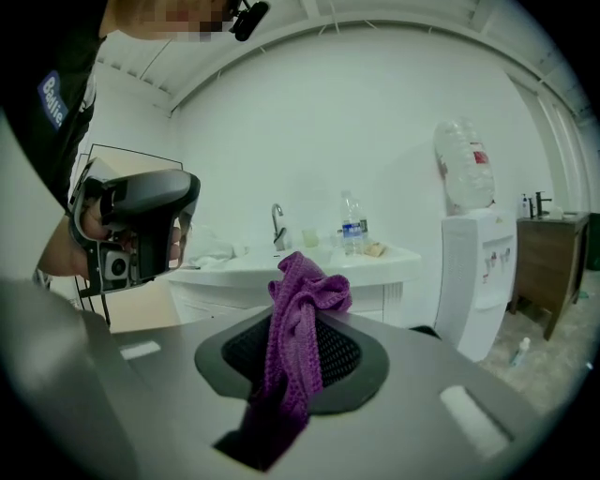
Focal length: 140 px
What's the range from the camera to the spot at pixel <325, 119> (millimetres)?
~720mm
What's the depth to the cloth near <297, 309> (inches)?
~4in
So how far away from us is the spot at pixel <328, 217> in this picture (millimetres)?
~775mm
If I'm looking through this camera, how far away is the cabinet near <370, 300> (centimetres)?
~32cm
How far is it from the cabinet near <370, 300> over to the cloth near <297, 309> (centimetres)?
~31cm
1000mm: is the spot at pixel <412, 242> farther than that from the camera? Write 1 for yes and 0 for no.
0
